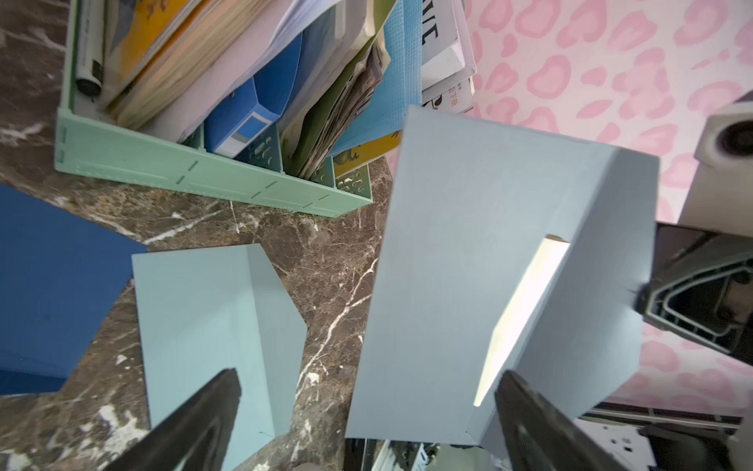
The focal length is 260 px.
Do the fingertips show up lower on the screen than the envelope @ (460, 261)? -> yes
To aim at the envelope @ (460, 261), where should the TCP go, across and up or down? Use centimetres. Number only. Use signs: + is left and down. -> -4.7, -1.5
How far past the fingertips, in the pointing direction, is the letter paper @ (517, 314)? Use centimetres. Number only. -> 5.2
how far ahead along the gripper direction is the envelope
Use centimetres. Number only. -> 5.3
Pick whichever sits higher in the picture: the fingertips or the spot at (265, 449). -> the fingertips
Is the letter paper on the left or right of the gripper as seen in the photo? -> right
